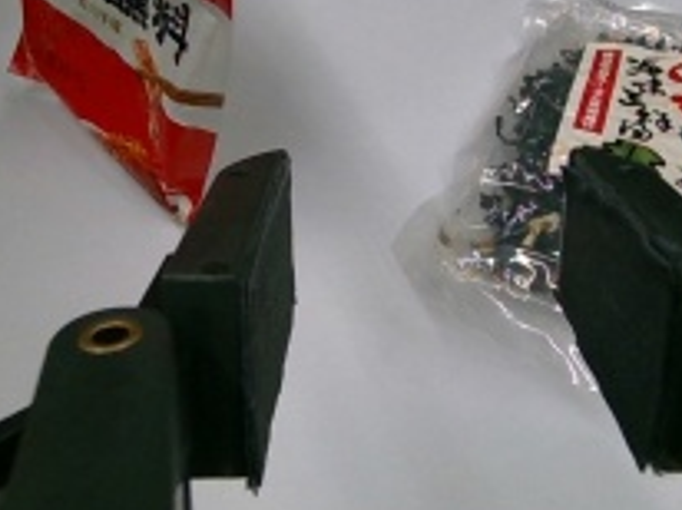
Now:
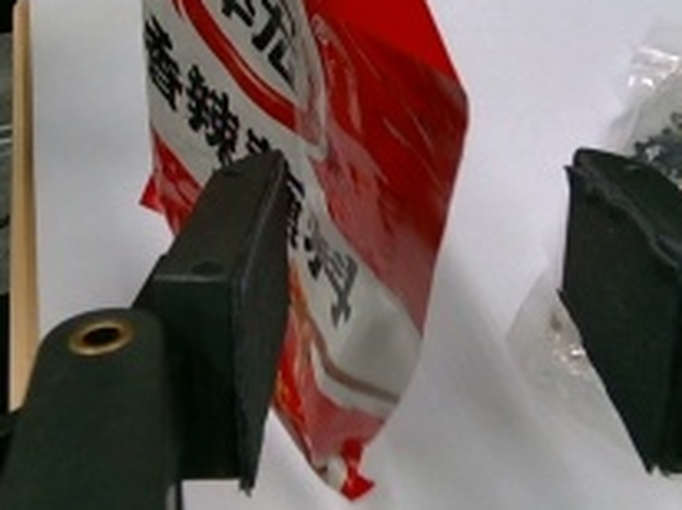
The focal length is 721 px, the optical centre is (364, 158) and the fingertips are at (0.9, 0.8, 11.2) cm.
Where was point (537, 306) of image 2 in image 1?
[426, 222]
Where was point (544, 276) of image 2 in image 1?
[436, 198]
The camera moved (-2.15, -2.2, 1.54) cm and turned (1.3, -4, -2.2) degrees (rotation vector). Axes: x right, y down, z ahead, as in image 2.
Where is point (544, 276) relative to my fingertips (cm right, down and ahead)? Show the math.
Match in image 1: (436, 198)
Lens distortion: small
Without the rotation = (436, 198) rotated by (-1.3, 4, 2.2) degrees = (485, 219)
Shift in x = 485 - 544 = -59 px
Pixels from centre = 485 - 364 = 121 px
Depth = (focal length × move right - pixels from centre × move ahead) / shift = (721 × (-2.15) - 121 × 1.54) / (-59) = (-1550.15 - 186.34) / (-59) = -1736.49 / (-59) = 29.4 cm
Right of the camera = (x - centre x) × depth / focal length = (544 - 364) × 29.4 / 721 = 7.3 cm
Down from the camera = (y - centre y) × depth / focal length = (276 - 158) × 29.4 / 721 = 4.8 cm
From the fingertips = (right, down, depth) - fingertips = (7.3, 4.8, 29.4) - (0.9, 0.8, 11.2) = (6.4, 4.0, 18.2) cm
Would the fingertips close on that exact spot? no
